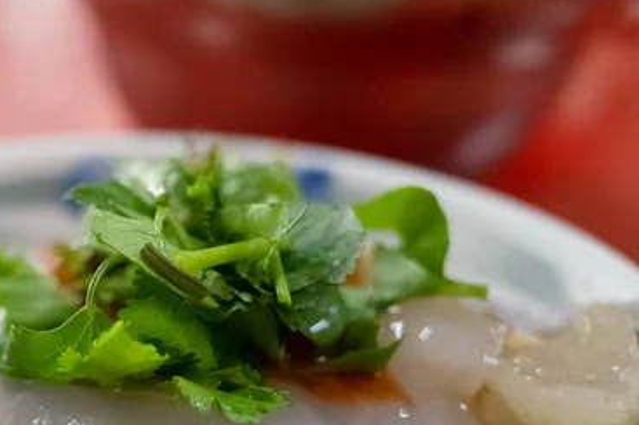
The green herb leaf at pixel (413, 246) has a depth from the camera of 21.3 cm.
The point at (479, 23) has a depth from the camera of 27.5 cm.
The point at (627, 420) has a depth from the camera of 19.5 cm.
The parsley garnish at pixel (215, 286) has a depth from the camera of 18.8 cm.
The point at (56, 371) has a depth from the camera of 18.9 cm.
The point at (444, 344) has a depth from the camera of 19.8 cm.
